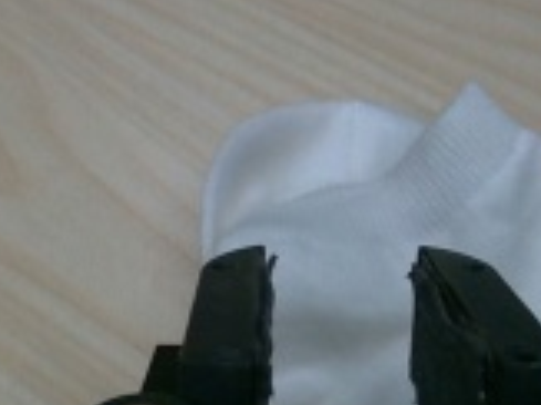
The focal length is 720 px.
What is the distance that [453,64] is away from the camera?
190 millimetres

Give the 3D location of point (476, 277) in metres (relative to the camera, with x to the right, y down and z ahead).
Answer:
(0.026, 0.010, 0.092)

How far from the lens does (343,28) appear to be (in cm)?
19.6

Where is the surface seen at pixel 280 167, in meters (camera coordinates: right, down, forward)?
(0.002, -0.008, 0.165)

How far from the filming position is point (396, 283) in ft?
0.424

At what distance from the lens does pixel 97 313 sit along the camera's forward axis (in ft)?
0.508

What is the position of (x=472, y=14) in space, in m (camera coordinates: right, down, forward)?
(0.055, -0.050, 0.198)

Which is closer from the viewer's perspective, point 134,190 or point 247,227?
point 247,227

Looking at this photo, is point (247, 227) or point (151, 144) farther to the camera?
point (151, 144)

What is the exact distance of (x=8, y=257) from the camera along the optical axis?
162mm

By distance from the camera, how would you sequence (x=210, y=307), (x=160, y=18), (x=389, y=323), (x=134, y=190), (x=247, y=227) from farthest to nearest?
(x=160, y=18) → (x=134, y=190) → (x=247, y=227) → (x=389, y=323) → (x=210, y=307)

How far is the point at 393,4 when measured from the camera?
200 mm

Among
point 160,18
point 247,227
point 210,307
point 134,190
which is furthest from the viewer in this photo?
point 160,18

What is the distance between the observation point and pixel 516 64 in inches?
7.47

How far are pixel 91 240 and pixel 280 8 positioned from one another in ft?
0.272

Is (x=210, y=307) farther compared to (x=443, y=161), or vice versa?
(x=443, y=161)

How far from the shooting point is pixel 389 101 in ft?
0.602

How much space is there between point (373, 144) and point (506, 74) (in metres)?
0.047

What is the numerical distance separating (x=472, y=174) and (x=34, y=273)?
9.8 centimetres

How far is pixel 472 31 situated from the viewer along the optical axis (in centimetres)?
19.6

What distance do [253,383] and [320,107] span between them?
10.5cm

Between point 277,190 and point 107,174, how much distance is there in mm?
42

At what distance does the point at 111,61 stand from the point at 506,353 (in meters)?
0.143
